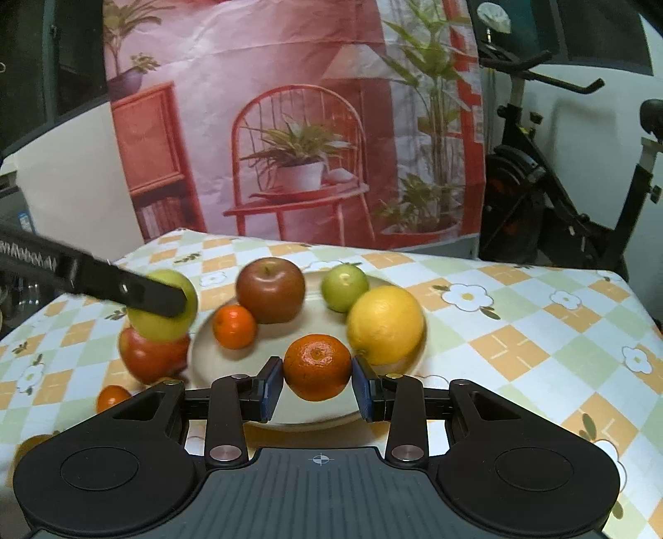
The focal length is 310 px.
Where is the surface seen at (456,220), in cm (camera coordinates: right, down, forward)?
(53.5, -27.1, 109.0)

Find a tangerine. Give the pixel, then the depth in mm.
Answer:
[316, 366], 130 mm

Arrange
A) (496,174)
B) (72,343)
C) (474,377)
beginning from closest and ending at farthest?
(474,377) → (72,343) → (496,174)

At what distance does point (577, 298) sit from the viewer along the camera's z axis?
0.260 meters

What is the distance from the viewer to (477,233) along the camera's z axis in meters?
1.151

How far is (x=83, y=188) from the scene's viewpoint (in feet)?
3.099

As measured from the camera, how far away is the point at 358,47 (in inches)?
28.49

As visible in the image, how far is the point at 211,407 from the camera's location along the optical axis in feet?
0.255

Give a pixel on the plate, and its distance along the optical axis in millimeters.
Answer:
(206,348), 257 millimeters

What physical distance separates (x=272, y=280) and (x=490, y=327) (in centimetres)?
20.3

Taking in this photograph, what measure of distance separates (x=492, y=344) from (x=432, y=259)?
0.581 feet

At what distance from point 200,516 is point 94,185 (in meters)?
1.356

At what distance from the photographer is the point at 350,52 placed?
728 millimetres

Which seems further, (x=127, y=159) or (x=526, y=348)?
(x=127, y=159)

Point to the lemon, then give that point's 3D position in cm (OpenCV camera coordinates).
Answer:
(385,326), at (4.5, 2.4, 20.4)

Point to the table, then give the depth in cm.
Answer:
(517, 331), 23.7 cm

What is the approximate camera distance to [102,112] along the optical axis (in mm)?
833

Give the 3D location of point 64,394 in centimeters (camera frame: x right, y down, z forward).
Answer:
(-26.5, 10.9, 22.9)

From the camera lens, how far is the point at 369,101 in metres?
0.822

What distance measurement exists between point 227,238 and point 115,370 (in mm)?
356

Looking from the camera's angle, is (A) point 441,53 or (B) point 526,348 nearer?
(B) point 526,348
